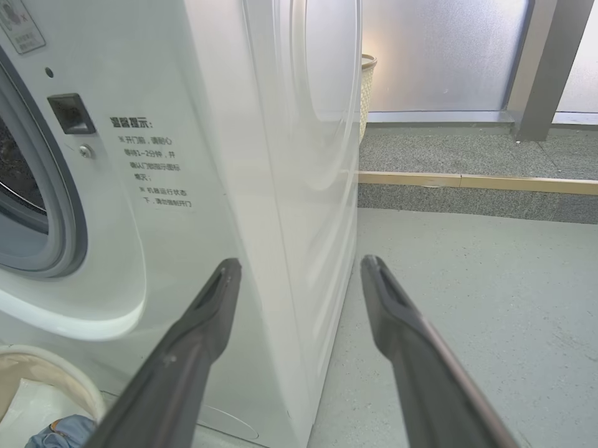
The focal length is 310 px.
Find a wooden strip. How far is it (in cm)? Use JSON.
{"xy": [526, 183], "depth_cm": 77.1}
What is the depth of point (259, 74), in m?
0.17
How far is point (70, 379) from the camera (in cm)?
35.0
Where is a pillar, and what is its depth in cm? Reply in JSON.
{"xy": [544, 62], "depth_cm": 79.1}
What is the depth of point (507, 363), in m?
0.52
